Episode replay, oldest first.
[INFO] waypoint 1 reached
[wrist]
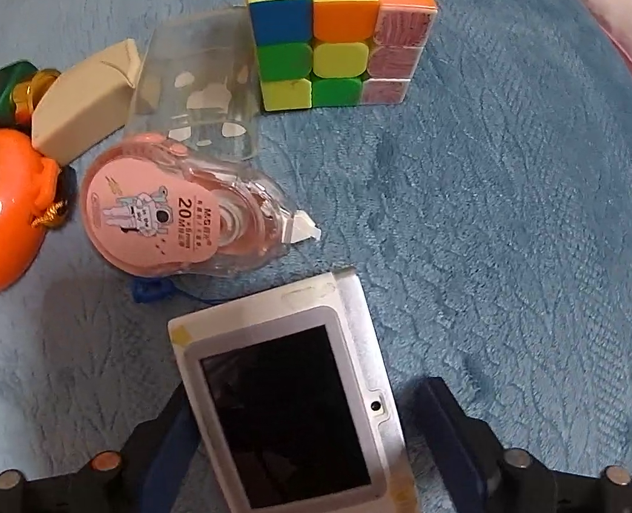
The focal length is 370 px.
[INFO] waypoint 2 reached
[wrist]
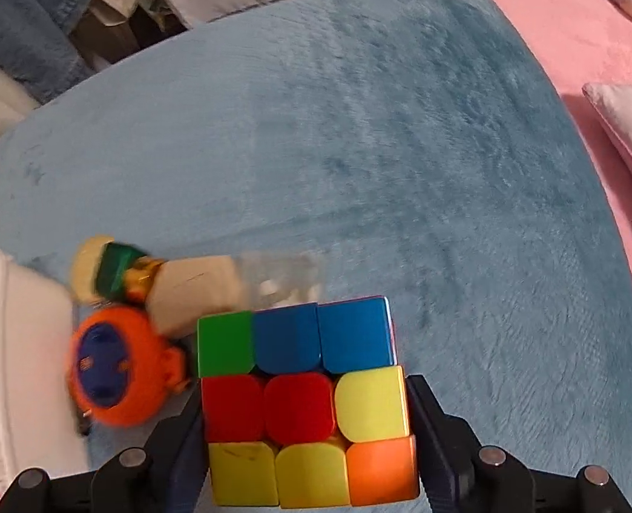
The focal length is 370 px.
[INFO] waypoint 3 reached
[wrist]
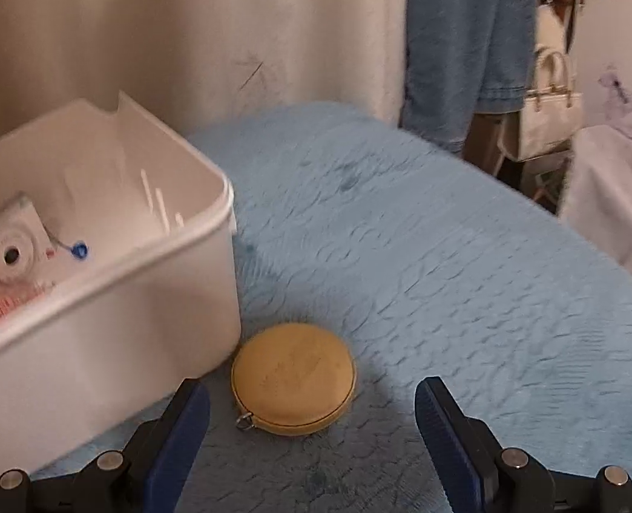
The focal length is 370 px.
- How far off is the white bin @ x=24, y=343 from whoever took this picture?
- 84 mm.
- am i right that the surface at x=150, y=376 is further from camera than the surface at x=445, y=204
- Nope.
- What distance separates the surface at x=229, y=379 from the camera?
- 157 mm.
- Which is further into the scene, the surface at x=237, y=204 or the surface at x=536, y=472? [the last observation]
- The surface at x=237, y=204.
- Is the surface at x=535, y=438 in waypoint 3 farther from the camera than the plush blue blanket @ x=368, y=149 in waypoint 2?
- Nope.
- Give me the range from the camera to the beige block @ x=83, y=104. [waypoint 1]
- 122 mm.
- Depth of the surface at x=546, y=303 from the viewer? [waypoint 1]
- 114 mm.
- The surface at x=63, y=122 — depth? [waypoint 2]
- 318 mm.
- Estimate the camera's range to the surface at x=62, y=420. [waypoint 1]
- 118 mm.
